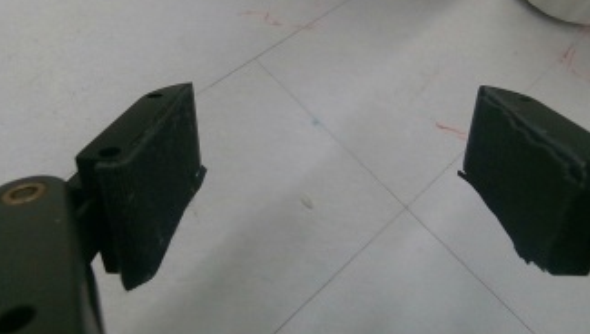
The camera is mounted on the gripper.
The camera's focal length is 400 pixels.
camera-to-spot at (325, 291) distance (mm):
135
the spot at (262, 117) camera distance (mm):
163
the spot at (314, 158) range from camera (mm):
156
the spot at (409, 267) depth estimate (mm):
140
